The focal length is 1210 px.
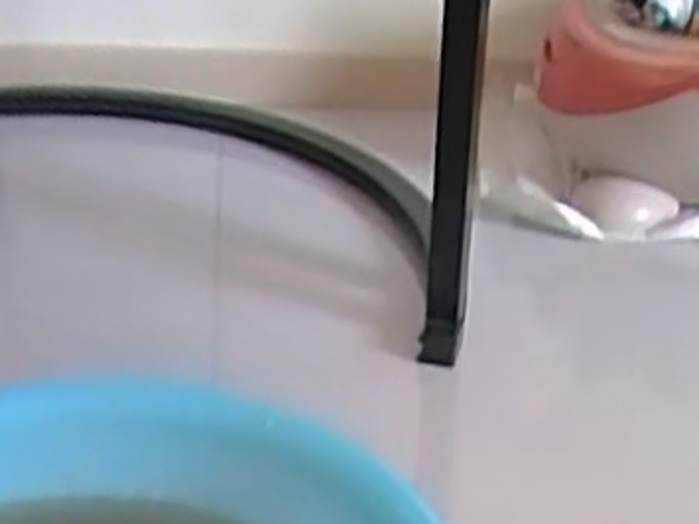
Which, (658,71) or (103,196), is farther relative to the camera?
(103,196)

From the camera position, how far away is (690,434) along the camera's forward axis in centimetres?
122.5

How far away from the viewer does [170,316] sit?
44.38 inches

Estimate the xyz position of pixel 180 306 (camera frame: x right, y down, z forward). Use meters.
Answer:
(-0.150, 0.040, 1.119)

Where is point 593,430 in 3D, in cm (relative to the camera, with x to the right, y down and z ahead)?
(25.7, 17.8, 125.1)

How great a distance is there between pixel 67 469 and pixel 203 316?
458mm

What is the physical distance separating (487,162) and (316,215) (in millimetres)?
221

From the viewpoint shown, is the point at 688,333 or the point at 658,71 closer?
the point at 658,71

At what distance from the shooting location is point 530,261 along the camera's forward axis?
3.706 feet

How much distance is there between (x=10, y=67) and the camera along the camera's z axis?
4.482 feet

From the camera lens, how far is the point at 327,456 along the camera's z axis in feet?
2.025

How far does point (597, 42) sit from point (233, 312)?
40.1 centimetres

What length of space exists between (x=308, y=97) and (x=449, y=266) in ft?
2.030

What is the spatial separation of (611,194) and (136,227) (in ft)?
1.462

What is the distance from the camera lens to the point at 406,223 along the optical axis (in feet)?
3.723

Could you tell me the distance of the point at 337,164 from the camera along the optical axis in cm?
124.6

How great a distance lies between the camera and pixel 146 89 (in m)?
1.367

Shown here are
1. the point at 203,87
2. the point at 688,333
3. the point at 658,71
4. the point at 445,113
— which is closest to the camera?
the point at 445,113

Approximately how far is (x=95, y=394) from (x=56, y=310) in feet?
1.795

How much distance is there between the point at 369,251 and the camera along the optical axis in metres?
1.115

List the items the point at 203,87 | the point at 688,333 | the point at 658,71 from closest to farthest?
the point at 658,71
the point at 688,333
the point at 203,87

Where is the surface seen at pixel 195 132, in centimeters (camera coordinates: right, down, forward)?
(-16.2, -13.9, 134.7)
